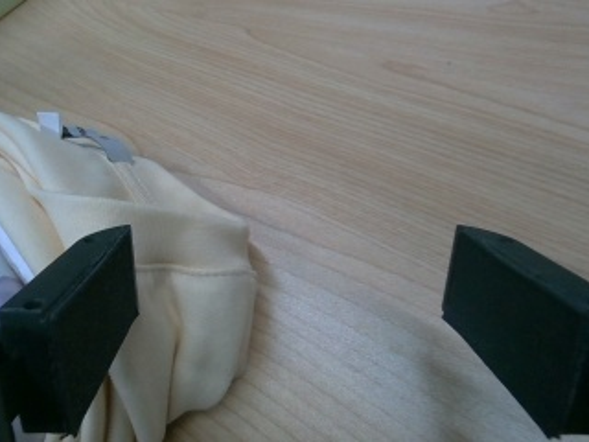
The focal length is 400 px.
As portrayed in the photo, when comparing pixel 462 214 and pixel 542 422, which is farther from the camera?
pixel 462 214

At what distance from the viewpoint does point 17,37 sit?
29.4 cm

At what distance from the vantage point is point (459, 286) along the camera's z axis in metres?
0.097

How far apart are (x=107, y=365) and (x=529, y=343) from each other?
0.259ft

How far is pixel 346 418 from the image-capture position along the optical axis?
12.2 centimetres

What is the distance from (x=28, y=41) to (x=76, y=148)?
231 mm

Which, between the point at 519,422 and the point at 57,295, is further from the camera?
the point at 519,422

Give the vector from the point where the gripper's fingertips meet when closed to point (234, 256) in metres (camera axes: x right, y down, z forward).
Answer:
(-0.017, 0.005, 0.013)

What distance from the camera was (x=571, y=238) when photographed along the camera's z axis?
0.460 feet

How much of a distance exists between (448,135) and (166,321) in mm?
132

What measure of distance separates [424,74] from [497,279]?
5.34 inches

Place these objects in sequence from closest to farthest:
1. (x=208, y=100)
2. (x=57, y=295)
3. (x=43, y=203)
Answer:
(x=57, y=295) → (x=43, y=203) → (x=208, y=100)

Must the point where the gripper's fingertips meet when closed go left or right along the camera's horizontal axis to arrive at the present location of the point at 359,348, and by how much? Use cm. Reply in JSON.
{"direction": "right", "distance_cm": 2.3}

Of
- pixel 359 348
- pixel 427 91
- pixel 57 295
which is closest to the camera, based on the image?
pixel 57 295

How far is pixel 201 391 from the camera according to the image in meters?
0.118

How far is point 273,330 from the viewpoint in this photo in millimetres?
139

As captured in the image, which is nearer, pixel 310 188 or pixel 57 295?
pixel 57 295

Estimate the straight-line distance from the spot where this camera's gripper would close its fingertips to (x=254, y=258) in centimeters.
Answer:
4.5

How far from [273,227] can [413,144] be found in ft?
0.223

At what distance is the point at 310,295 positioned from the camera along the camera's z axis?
14.4cm

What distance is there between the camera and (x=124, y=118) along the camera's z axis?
0.702 feet

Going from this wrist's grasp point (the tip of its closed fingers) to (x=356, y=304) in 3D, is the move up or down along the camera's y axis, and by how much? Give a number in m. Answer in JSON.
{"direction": "down", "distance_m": 0.022}

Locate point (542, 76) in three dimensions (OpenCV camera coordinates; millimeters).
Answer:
(104, -61, 179)

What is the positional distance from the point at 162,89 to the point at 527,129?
180 mm

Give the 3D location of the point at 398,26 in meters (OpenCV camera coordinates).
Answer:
(0.054, -0.102, 0.215)

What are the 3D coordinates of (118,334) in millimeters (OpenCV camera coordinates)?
(-36, 23, 78)

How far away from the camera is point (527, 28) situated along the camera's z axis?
0.646ft
